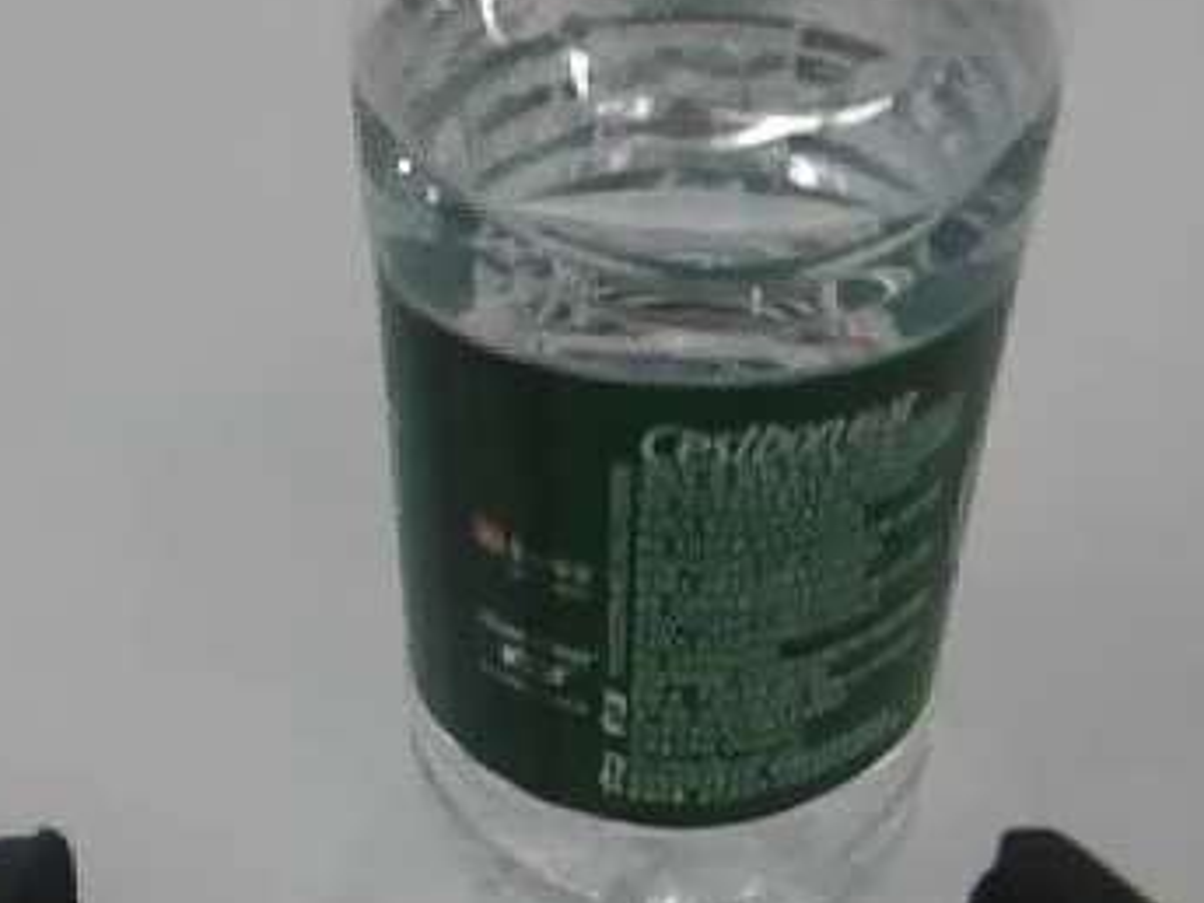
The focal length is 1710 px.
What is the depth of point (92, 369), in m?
0.28
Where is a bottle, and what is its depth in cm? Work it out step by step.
Position in the image: (719, 670)
Endpoints: (386, 364), (995, 364)
Span in pixels = 995 - 386 = 609 px
Real span ~ 5.4 cm
Distance from the camera = focal length * real span / span in pixels = 1710 * 5.4 / 609 = 15.2 cm
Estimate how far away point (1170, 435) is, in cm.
25.8
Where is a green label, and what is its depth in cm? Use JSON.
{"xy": [680, 582], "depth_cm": 14.9}
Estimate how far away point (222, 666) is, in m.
0.23
